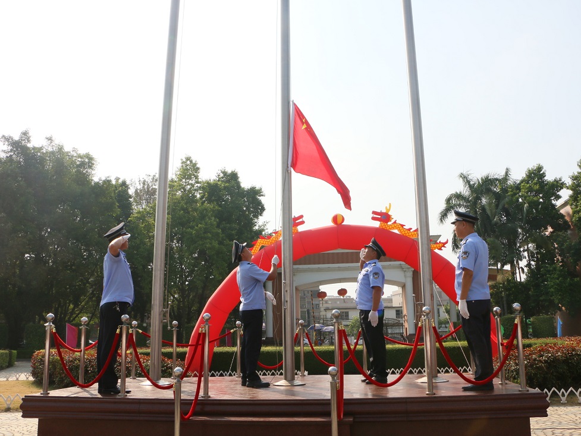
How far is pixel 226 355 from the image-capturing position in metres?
12.8

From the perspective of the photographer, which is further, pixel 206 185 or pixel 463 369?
pixel 206 185

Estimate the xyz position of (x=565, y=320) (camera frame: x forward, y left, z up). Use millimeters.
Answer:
(28359, -15729, -5878)

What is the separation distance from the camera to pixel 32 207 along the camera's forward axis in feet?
78.8

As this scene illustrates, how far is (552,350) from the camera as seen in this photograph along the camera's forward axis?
31.6 ft

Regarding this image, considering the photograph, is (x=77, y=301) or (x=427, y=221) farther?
(x=77, y=301)

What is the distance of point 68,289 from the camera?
2677cm

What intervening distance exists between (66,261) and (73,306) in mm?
4971

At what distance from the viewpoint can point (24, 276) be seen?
23.9 m

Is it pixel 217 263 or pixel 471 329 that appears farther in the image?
pixel 217 263

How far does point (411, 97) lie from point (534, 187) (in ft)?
79.0

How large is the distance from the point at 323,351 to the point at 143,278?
1525 cm

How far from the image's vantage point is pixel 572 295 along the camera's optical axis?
24497 mm

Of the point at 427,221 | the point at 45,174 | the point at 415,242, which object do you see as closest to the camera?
the point at 427,221

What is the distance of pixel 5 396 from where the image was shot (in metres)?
10.5

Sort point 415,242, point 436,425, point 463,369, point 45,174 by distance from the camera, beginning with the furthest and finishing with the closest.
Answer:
point 45,174 → point 463,369 → point 415,242 → point 436,425

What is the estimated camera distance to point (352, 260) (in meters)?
22.4

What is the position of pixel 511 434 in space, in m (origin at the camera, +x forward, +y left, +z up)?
(4.39, -1.95, -1.91)

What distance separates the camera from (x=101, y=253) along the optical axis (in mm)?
26177

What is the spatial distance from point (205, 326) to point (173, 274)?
70.2 ft

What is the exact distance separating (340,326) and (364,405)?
2.43 feet

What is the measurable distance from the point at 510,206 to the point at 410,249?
64.8ft

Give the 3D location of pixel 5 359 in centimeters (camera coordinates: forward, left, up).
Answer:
(1836, 1036, -514)
